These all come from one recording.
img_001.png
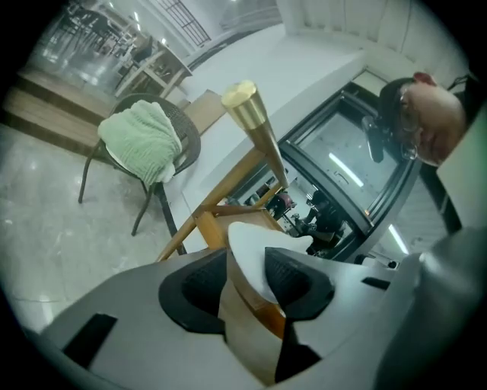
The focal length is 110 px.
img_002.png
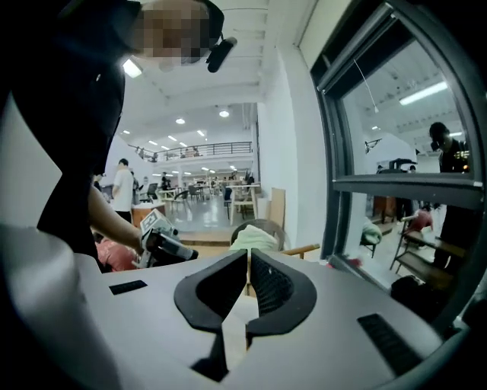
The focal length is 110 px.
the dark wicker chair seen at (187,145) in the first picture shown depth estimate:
709 millimetres
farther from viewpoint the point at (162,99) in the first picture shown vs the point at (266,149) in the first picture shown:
The point at (162,99) in the first picture shown
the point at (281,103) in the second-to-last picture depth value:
566 millimetres
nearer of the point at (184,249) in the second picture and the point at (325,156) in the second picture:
The point at (184,249) in the second picture
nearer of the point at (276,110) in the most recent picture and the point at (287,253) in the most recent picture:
The point at (287,253) in the most recent picture
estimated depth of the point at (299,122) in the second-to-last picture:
750 millimetres
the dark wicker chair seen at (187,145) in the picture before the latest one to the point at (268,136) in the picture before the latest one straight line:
784 millimetres
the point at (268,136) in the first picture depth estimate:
111 millimetres
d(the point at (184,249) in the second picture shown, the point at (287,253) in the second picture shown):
388 millimetres
